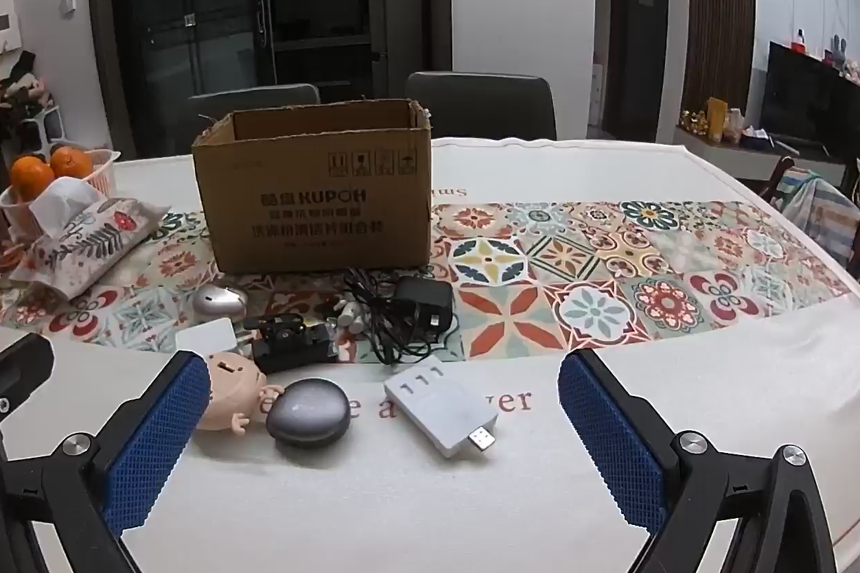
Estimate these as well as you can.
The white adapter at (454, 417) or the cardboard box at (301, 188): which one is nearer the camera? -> white adapter
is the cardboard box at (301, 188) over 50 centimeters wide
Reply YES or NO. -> NO
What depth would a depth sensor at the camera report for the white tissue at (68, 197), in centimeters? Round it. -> 43
